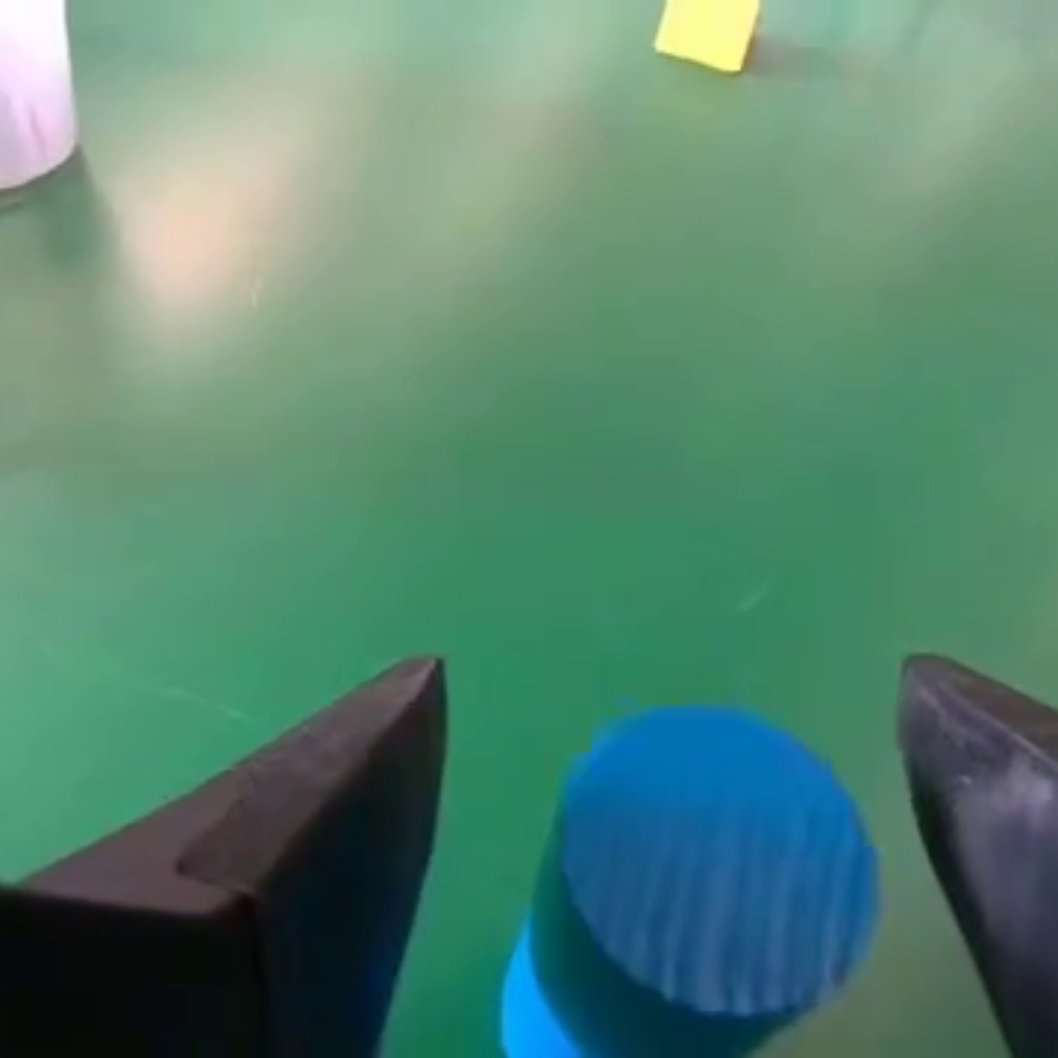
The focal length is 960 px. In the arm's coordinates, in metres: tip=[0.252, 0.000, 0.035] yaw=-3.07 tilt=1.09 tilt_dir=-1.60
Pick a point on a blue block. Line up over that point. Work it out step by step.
Blue block: pixel (697, 880)
Going straight down, the gripper lands at: (606, 868)
Gap right in the picture: about -0.005 m (as if seen from straight overhead; perspective puts the point's pixel right of the landing spot)
Gap up in the picture: about -0.028 m
Picture right, in the arm's axes = (cos(yaw), sin(yaw)) = (cos(-3.07), sin(-3.07)) = (-0.997, -0.072)
Picture up, in the arm's axes = (-sin(yaw), cos(yaw)) = (0.072, -0.997)
Move = gap right * picture right + gap up * picture up = -0.005 * (-0.997, -0.072) + (-0.028) * (0.072, -0.997) = (0.003, 0.028) m
Goal = tip + move = (0.252, 0.000) + (0.003, 0.028) = (0.255, 0.028) m
Distance to move = sqrt(0.003^2 + 0.028^2) = 0.028 m
Lined up before the move (within 0.02 m)? 0.028 >= 0.02, so no
